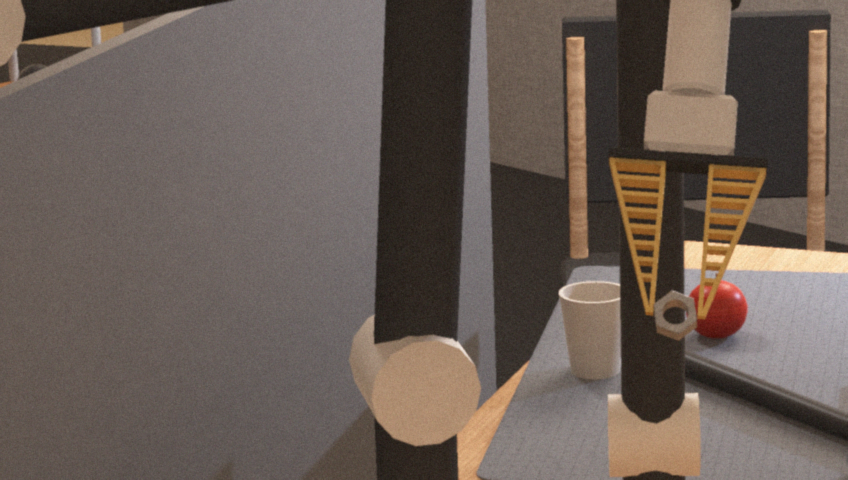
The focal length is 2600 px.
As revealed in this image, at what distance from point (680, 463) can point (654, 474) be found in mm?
25

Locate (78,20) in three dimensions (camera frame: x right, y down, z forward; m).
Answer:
(-0.271, -0.172, 2.042)

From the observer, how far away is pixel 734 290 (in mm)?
2692

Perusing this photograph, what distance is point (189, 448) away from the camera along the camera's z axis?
2431mm

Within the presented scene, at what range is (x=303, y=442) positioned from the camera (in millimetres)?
2677

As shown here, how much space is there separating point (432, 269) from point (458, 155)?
0.096 meters

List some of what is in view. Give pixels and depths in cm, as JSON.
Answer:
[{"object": "nut", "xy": [677, 329], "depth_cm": 165.1}]

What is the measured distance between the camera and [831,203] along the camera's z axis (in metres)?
5.767

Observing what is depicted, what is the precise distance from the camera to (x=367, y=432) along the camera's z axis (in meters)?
2.837

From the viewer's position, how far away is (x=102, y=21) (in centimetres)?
204.9

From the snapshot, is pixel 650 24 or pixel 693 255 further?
pixel 693 255

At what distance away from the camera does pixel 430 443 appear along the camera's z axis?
215.3 cm

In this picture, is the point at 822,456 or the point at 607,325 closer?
the point at 822,456

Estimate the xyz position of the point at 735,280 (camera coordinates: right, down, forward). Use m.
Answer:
(0.347, 0.045, 2.898)

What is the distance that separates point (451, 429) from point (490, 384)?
1044 millimetres

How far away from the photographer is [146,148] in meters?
2.305

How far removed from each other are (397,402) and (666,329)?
521mm

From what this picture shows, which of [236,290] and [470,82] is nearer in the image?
[236,290]
